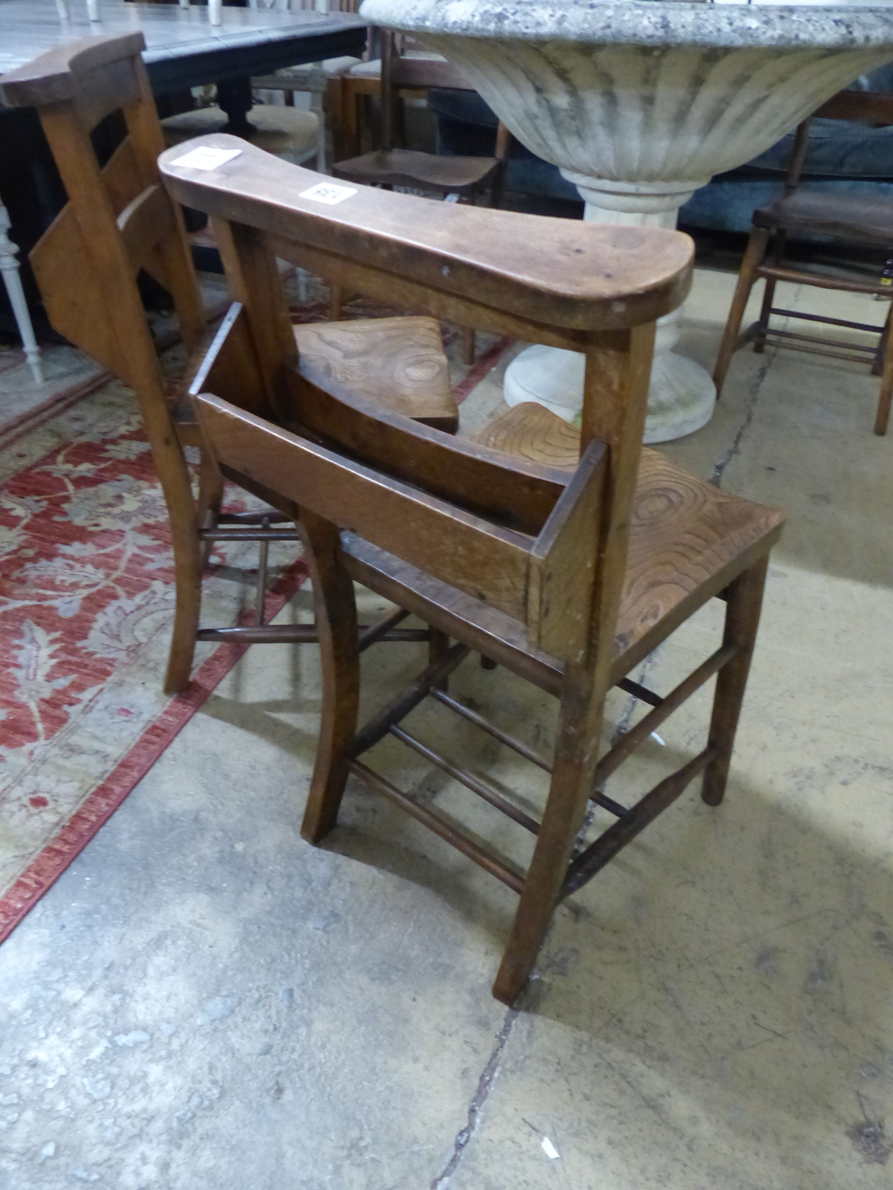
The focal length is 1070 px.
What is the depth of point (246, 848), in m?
1.30
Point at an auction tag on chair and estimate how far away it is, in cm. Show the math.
Pixel: (206, 157)
Edges: (171, 163), (241, 153)
Span in pixels = √((241 − 171)² + (163 − 153)²) = 71 px
Real span ≈ 5.6 cm
Depth = focal length × real span / span in pixels = 1070 × 5.6 / 71 = 84.4 cm
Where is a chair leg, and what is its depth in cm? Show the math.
Pixel: (555, 828)
Edges: (512, 1002), (591, 674)
Span in pixels = √((591 − 512)² + (1002 − 674)²) = 337 px
Real span ≈ 31.2 cm
Depth = focal length × real span / span in pixels = 1070 × 31.2 / 337 = 99.1 cm
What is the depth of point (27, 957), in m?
1.17
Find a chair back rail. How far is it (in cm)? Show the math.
Pixel: (448, 244)
Edges: (166, 180), (684, 298)
Span in pixels = √((684 − 166)² + (298 − 180)²) = 531 px
Real span ≈ 34.8 cm
Depth = focal length × real span / span in pixels = 1070 × 34.8 / 531 = 70.1 cm
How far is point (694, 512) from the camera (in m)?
1.10
